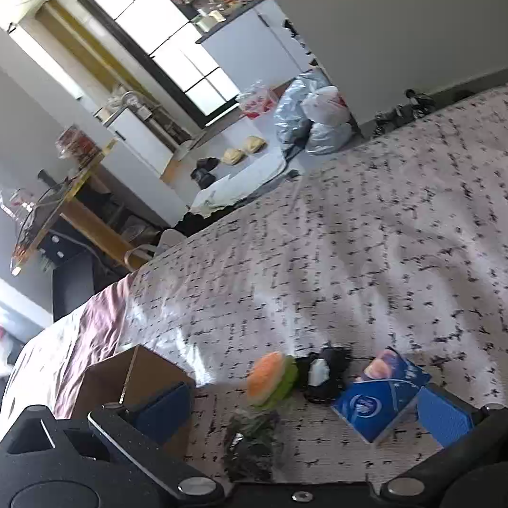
[request] Check whether the width of the burger toy at (270, 380) is under 8.9 cm. Format: JSON
[reply] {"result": true}
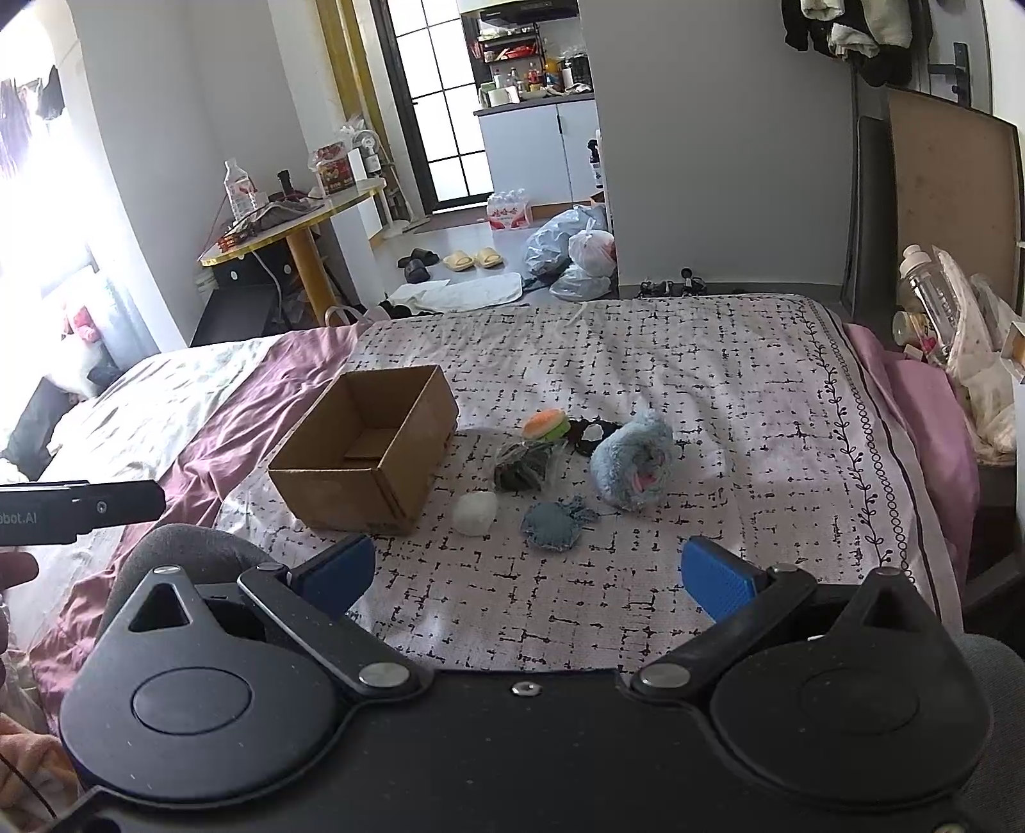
[request] Check whether the width of the fluffy blue plush at (631, 465) is under 5 cm. Format: JSON
[reply] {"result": false}
